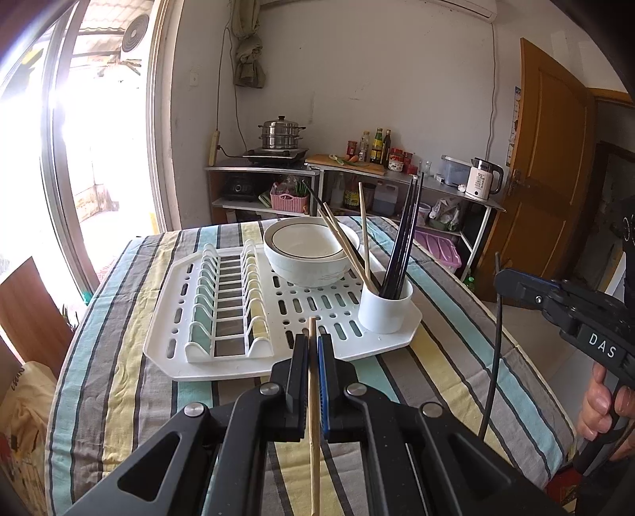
the spot at column 339, row 429 observed depth (centimeters) = 6.6
the spot at column 467, row 377 range from camera (centimeters) = 27.1
3D dist the spot at column 522, row 292 to the spot at column 339, row 429 (centimeters) = 14.6
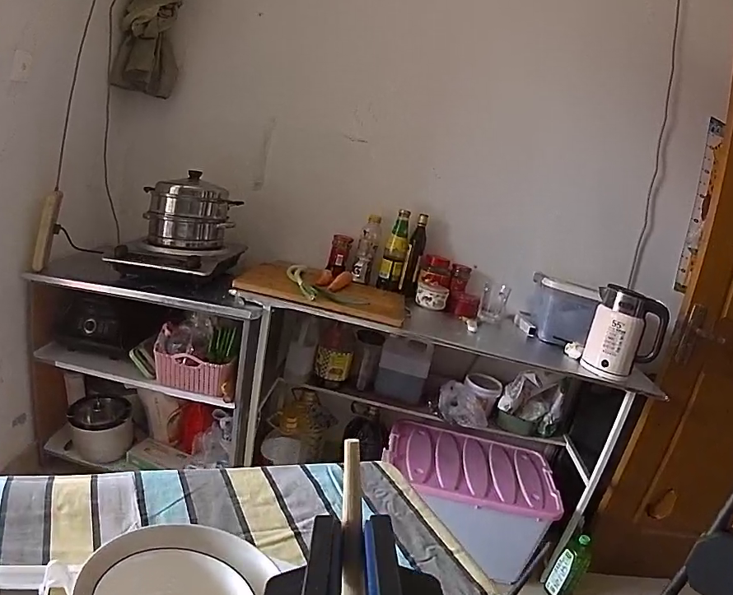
the spot at column 222, row 318 observed depth (centimeters) = 133.1
the spot at column 341, row 443 range from camera (centimeters) = 169.6
3D dist the spot at column 431, row 557 to the spot at column 712, row 96 (centimeters) = 186.5
